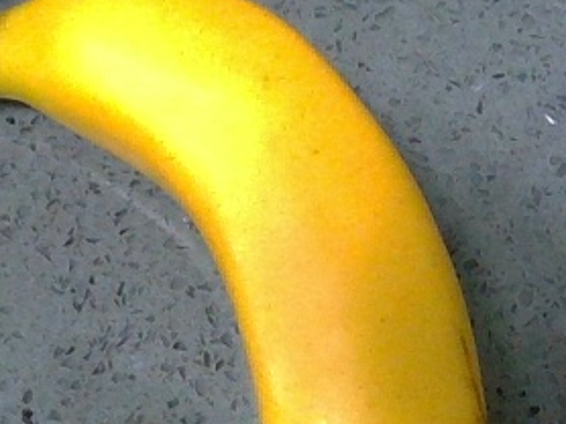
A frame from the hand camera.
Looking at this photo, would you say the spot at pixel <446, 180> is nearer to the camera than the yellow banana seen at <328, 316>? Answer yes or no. No
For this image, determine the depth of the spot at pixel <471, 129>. 0.172 metres
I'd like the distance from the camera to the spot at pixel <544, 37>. 0.179 metres
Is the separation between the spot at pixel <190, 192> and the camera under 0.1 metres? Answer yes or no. No
